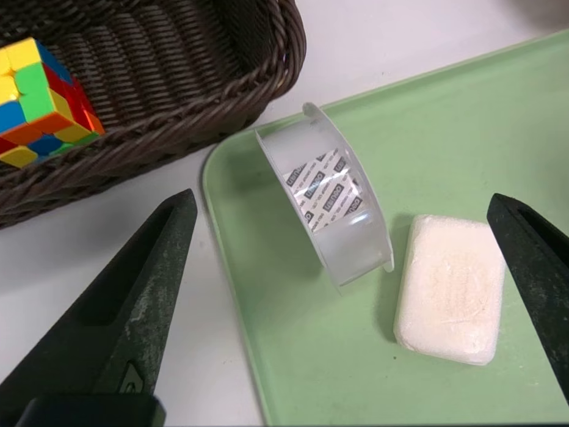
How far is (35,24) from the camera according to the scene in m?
0.313

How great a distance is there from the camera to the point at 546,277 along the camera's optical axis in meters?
0.087

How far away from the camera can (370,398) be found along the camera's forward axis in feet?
0.809

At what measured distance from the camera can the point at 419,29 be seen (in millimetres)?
309

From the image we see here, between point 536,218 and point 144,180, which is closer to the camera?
point 536,218

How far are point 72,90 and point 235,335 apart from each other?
7.88 inches

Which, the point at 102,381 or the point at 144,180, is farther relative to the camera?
the point at 144,180

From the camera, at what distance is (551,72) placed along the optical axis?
0.282m

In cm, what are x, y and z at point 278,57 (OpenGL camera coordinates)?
(-0.3, 8.0, -20.3)

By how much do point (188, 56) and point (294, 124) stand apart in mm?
160

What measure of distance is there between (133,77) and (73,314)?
0.906ft

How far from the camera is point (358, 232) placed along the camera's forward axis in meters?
0.186

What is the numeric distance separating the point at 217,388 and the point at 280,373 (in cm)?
4.3

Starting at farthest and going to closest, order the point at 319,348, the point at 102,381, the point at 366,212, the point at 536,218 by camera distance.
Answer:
the point at 319,348 > the point at 366,212 > the point at 536,218 > the point at 102,381

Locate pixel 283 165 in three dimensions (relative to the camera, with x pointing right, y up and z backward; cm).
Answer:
(0.0, 2.2, -18.4)

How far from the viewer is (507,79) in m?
0.286

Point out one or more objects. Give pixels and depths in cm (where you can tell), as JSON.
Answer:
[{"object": "clear-white tape roll", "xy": [328, 196]}, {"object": "puzzle cube", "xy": [20, 100], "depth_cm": 24.5}, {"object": "matte white rounded soap-like block", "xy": [451, 288], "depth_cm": 22.9}]

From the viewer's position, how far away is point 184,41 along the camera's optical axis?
31.5 centimetres
